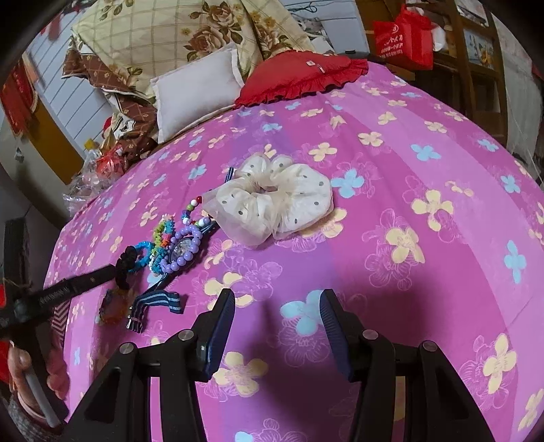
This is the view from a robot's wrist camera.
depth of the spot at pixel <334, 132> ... 26.4 cm
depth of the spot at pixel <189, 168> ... 35.9 cm
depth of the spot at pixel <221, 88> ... 61.1 cm
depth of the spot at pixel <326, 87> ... 37.9 cm
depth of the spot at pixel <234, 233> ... 18.1 cm
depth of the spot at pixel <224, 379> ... 13.4 cm
